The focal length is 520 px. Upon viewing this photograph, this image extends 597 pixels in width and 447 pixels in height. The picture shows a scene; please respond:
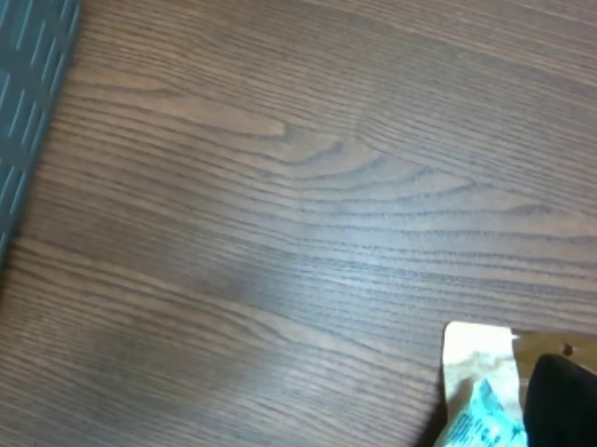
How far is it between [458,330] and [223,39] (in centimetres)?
25.0

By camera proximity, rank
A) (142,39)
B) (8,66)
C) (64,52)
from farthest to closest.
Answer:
1. (142,39)
2. (64,52)
3. (8,66)

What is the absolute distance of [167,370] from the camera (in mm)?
327

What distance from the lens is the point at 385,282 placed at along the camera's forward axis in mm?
352

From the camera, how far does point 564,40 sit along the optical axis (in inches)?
15.14

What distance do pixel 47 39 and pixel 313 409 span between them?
27.5 cm

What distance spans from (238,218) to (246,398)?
114mm

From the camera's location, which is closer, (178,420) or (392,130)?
(178,420)

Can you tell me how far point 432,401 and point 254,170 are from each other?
188 millimetres

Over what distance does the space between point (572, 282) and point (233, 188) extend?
235 millimetres

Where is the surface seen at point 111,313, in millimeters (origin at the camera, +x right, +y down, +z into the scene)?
(-120, 58, 325)

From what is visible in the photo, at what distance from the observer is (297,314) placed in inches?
13.46

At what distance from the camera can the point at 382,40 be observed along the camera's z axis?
36.6 centimetres

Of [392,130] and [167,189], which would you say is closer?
[167,189]

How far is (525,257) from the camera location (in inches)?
14.44

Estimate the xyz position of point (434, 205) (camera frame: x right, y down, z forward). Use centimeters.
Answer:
(9.0, -1.2, 36.1)

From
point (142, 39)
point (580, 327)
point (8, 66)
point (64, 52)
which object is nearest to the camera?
point (8, 66)

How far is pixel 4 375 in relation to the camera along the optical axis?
0.313 m

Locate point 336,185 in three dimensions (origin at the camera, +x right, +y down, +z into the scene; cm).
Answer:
(2.4, -2.6, 35.3)

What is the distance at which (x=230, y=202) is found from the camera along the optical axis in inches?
13.44

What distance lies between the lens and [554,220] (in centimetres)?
37.2

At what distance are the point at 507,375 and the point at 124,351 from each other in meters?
0.244

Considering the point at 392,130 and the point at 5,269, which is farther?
the point at 392,130
